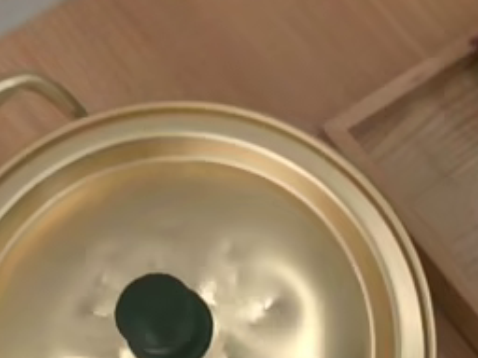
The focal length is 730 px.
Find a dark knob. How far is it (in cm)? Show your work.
Location: (161, 317)
Endpoints: (130, 344), (201, 297)
Span in the image = √((201 − 130)² + (344 − 297)²) = 85 px
Physical span ≈ 2.5 cm
Depth = focal length × physical span / span in the image = 730 × 2.5 / 85 = 21.5 cm
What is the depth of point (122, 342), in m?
0.230
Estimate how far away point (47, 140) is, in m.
0.256
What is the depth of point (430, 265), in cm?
29.0
